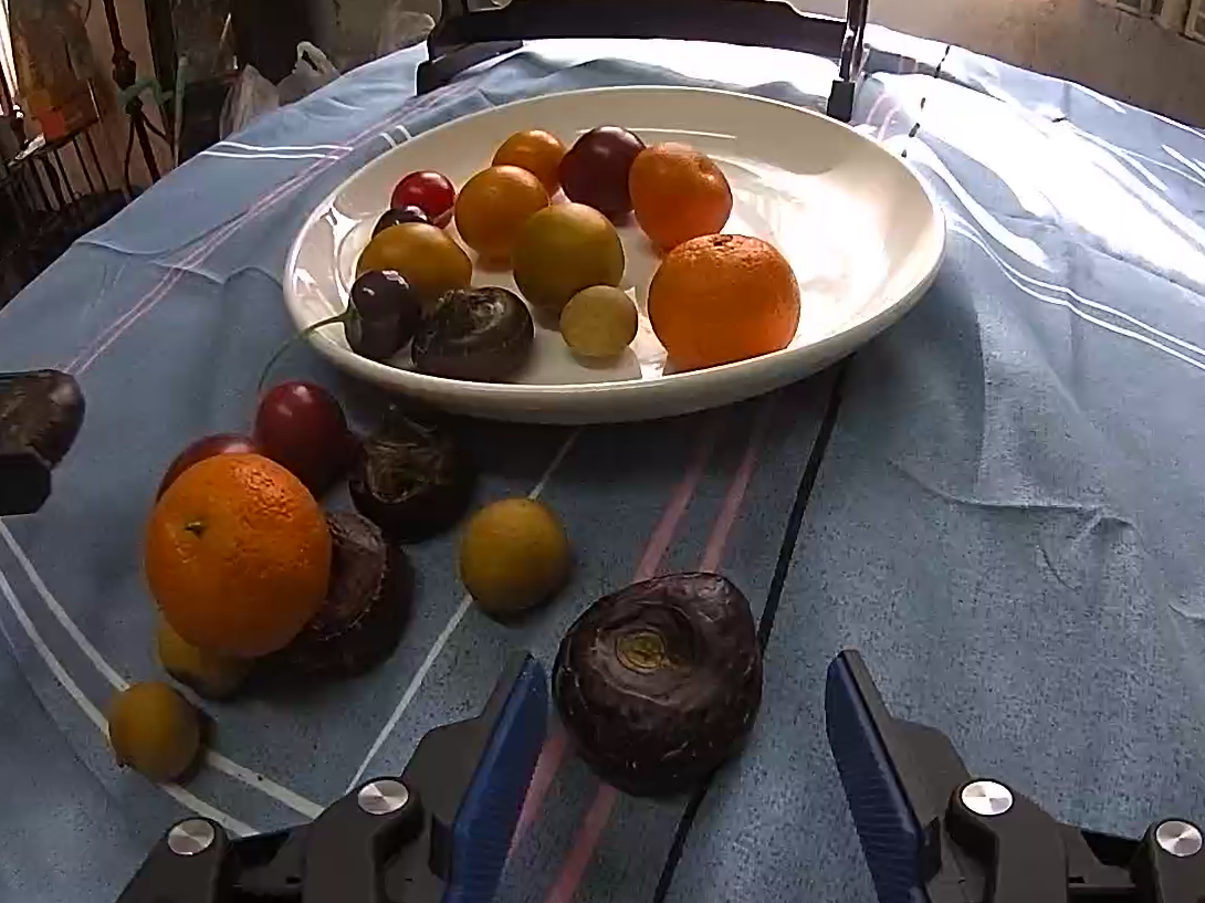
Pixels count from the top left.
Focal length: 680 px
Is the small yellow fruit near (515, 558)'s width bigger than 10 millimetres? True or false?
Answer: True.
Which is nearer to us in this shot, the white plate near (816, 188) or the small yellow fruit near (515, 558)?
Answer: The small yellow fruit is nearer the lens.
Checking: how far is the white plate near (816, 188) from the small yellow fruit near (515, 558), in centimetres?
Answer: About 23.2 centimetres, straight-line.
